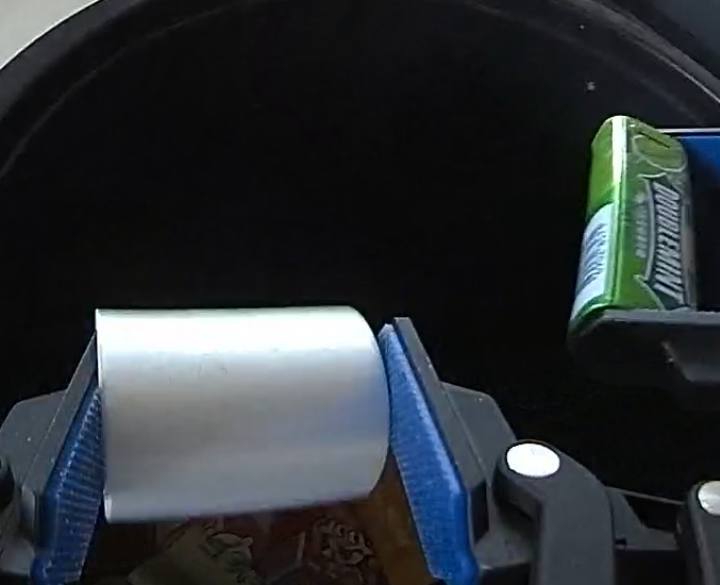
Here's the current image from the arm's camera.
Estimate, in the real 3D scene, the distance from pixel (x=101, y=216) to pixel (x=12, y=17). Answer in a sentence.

That's roughly 1.459 m.

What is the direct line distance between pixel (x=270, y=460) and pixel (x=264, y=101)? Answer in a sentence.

That's roughly 0.164 m.

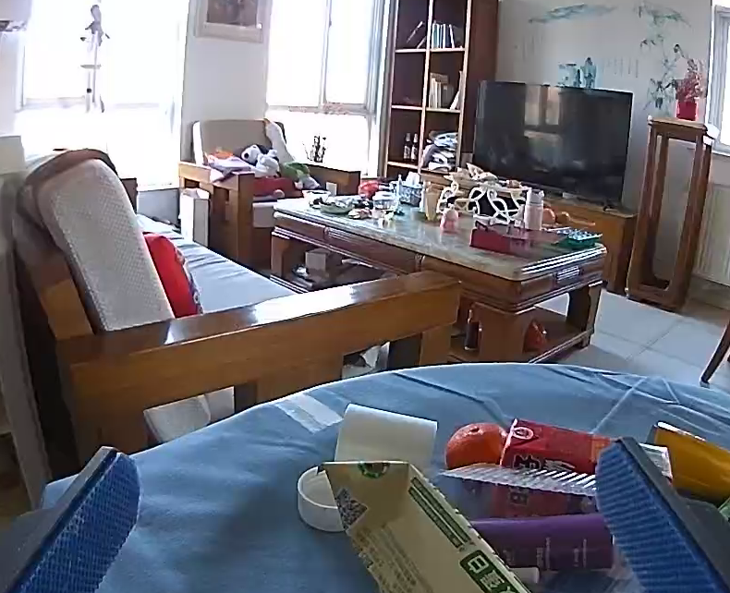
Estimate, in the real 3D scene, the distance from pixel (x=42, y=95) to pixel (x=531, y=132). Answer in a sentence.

That's roughly 3.210 m.

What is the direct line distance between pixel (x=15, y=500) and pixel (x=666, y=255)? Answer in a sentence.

That's roughly 3.532 m.

